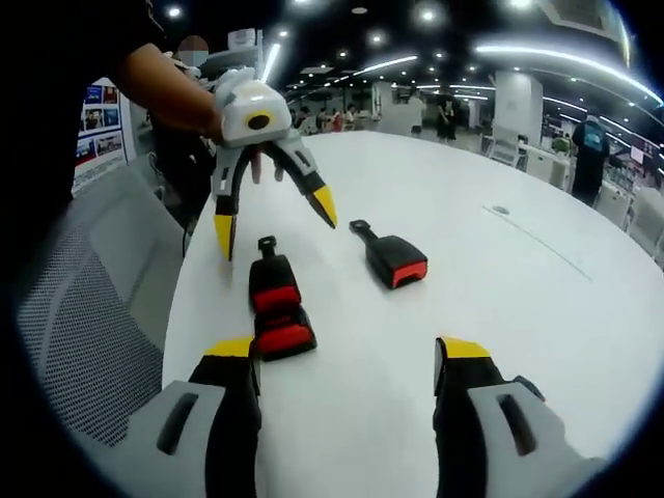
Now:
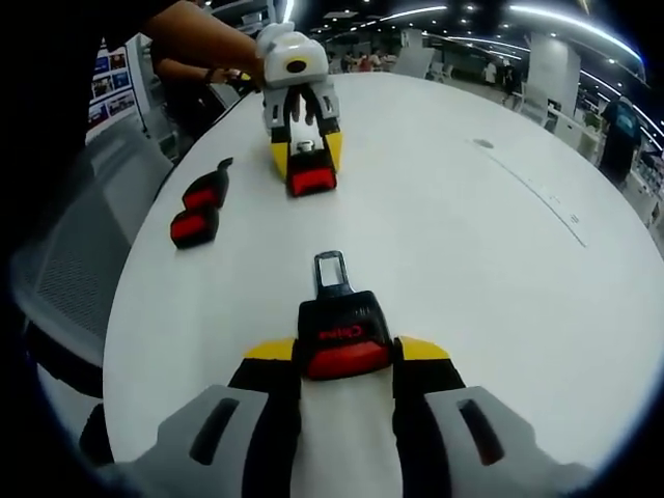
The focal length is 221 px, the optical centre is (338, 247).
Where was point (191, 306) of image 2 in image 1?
[321, 426]
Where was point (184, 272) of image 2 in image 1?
[282, 386]
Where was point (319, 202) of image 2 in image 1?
[408, 292]
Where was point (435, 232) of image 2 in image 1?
[504, 304]
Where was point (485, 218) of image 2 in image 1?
[526, 282]
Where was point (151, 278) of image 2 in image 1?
hidden
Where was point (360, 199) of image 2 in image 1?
[441, 285]
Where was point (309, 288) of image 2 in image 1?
hidden
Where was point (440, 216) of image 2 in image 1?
[501, 289]
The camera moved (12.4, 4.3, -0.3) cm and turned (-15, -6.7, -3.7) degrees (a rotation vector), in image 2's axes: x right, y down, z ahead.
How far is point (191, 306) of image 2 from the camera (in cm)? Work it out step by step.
Same point in image 1: (321, 426)
Lens distortion: too large to triangulate
Estimated depth ≈ 15.6 cm
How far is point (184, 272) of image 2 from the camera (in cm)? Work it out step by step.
Same point in image 1: (282, 386)
Lens distortion: too large to triangulate
Estimated depth ≈ 18.3 cm
